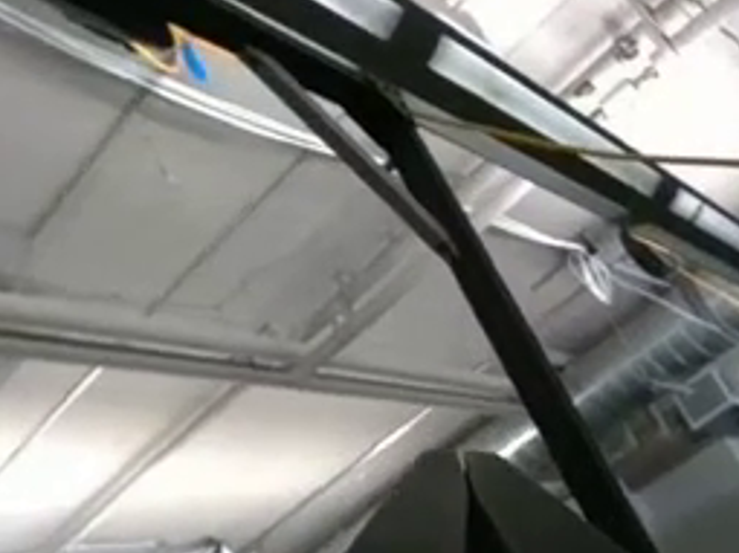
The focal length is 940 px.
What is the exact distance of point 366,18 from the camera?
1.71 metres

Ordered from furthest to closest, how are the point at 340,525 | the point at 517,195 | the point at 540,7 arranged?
the point at 340,525 → the point at 517,195 → the point at 540,7

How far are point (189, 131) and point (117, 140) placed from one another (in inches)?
8.91

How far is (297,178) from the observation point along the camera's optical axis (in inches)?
129.36

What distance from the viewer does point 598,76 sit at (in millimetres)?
3308

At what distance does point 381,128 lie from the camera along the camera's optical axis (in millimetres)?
1073

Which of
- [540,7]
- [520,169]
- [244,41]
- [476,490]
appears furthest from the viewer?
[540,7]

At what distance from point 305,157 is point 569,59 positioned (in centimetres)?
96.9

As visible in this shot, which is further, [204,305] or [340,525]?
[340,525]

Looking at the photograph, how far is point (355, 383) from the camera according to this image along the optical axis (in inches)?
160.57

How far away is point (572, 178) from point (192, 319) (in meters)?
1.75

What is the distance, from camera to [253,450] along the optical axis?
4502mm

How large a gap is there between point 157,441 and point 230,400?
1.191ft

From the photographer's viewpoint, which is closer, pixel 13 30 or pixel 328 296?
pixel 13 30

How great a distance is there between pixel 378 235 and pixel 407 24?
194.9 centimetres

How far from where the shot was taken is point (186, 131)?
2933mm

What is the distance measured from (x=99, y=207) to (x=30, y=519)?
6.024ft

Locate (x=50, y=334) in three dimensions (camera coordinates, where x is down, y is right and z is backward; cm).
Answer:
(19.1, -103.6, -306.2)

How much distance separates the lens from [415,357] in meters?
4.40

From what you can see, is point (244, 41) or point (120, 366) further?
point (120, 366)

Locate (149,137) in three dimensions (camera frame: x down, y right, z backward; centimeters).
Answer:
(-41.7, -66.4, -287.1)

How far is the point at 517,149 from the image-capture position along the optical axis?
2.14 m

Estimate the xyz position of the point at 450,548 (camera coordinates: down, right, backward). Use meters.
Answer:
(0.023, 0.007, -0.078)
